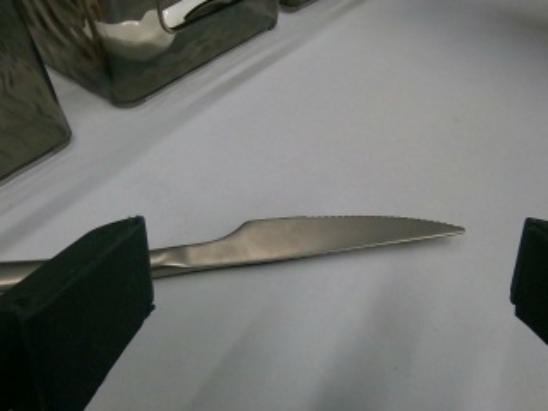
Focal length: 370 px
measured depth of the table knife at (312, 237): 16cm.
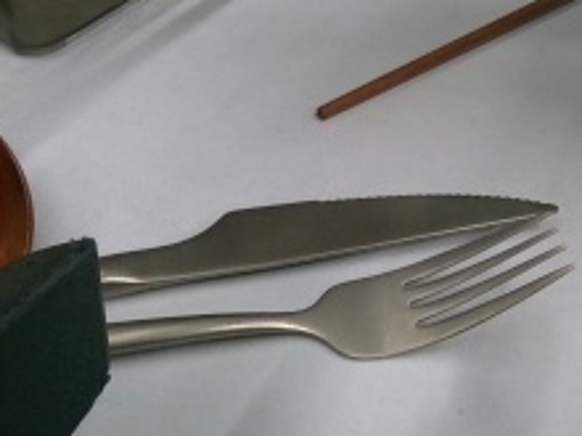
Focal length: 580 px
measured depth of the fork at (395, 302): 15cm.
